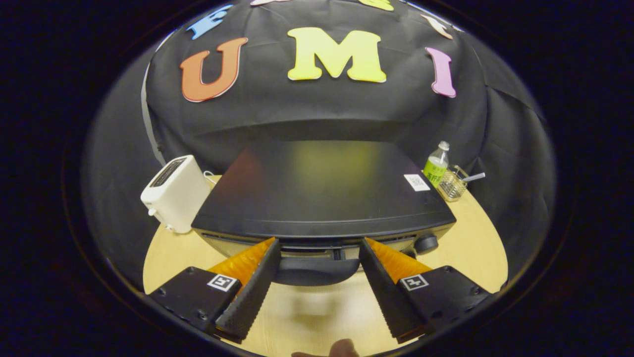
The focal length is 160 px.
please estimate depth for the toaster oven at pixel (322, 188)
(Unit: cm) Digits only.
18.5

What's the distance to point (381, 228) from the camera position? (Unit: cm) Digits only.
13.5

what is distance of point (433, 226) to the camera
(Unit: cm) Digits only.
13.2

